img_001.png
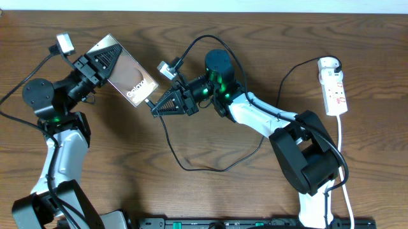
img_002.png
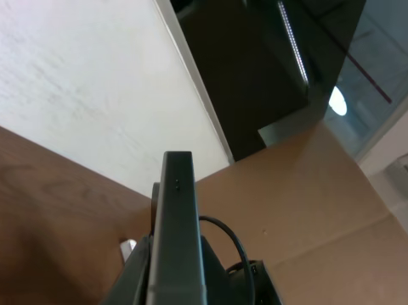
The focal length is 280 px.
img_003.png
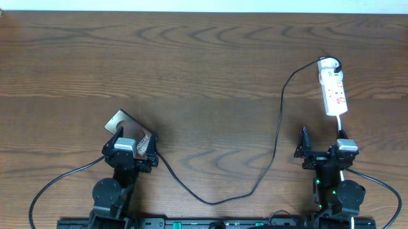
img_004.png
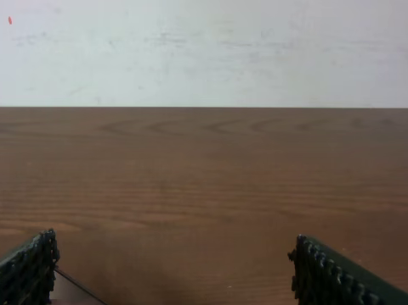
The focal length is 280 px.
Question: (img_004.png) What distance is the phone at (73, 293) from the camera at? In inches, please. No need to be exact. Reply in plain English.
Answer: The z-distance from the camera to the phone at (73, 293) is 9 inches.

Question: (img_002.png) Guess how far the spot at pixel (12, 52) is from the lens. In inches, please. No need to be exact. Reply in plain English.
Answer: The spot at pixel (12, 52) lies at roughly 15 inches from the camera.

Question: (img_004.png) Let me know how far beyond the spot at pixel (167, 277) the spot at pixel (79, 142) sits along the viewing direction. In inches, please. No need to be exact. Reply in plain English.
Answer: Along the viewing axis, the spot at pixel (79, 142) lies beyond the spot at pixel (167, 277) by 7 inches.

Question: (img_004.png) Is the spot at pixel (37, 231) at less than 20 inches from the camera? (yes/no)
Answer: Yes.

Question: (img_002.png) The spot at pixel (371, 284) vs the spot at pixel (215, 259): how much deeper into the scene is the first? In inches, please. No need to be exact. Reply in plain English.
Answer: The spot at pixel (371, 284) is farther from the camera than the spot at pixel (215, 259) by 33 inches.

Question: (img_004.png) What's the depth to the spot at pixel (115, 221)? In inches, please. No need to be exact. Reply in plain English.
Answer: The spot at pixel (115, 221) appears at a camera distance of 13 inches.

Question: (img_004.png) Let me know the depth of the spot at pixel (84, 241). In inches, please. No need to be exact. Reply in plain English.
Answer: The depth of the spot at pixel (84, 241) is 11 inches.

